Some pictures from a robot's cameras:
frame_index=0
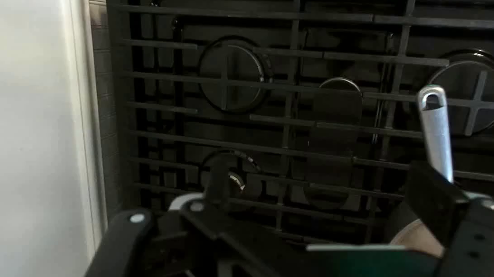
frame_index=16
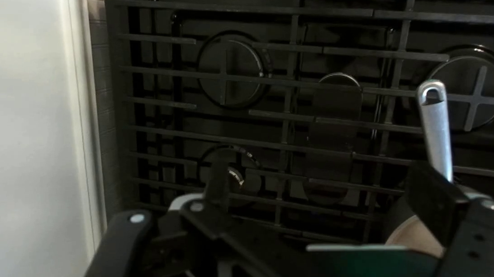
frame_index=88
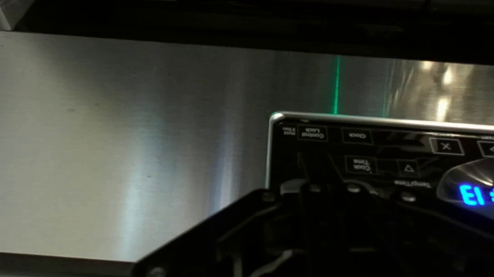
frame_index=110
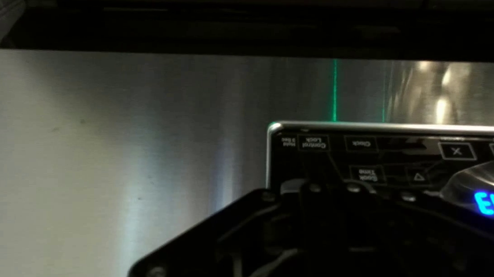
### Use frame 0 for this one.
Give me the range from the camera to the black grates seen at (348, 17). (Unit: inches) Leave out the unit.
17.4

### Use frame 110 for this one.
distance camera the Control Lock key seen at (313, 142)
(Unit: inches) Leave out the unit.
7.5

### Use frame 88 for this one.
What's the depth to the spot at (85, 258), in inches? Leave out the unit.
6.3

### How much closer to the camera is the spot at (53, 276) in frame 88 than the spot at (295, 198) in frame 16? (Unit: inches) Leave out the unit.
15.5

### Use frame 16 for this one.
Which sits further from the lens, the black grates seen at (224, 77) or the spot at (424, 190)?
black grates seen at (224, 77)

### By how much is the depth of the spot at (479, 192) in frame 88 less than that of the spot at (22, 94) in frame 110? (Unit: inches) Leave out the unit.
1.3

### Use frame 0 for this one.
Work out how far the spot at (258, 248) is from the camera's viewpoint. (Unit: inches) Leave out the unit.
3.4

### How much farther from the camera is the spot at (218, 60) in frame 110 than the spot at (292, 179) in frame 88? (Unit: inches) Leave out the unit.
1.9

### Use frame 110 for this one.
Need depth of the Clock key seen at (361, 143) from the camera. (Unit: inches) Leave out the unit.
7.5

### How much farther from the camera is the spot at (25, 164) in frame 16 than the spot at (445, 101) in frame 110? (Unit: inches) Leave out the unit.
12.1

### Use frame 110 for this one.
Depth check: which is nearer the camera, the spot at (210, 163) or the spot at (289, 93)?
spot at (210, 163)

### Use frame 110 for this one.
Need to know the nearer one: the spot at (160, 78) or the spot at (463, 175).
spot at (463, 175)

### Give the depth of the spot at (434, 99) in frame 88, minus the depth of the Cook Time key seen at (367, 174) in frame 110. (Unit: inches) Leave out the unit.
1.8

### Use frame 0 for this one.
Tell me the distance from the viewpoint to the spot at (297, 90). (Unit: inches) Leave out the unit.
19.2

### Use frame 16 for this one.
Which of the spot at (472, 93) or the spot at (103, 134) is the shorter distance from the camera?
spot at (472, 93)

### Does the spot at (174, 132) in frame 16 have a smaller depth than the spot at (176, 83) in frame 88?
Nope.

